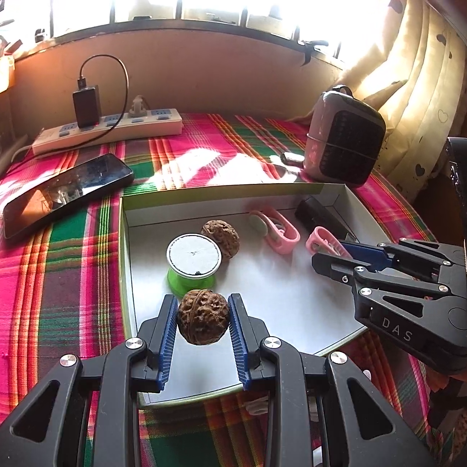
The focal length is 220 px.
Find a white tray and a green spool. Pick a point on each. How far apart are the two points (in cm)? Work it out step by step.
White tray: at (273, 295), depth ~ 15.9 cm
Green spool: at (194, 262), depth ~ 13.3 cm
Gap in the image plane ~ 6.5 cm
Depth gap = 15.9 - 13.3 = 2.6 cm
Total distance = sqrt(gap in the image plane**2 + depth gap**2) = sqrt(6.5**2 + 2.6**2) = 7.0 cm
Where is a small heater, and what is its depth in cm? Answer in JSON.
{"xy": [343, 140], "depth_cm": 21.7}
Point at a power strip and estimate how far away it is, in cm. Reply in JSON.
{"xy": [125, 131], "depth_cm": 29.6}
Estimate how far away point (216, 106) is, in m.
0.44
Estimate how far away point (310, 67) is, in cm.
36.6
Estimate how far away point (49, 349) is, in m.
0.12
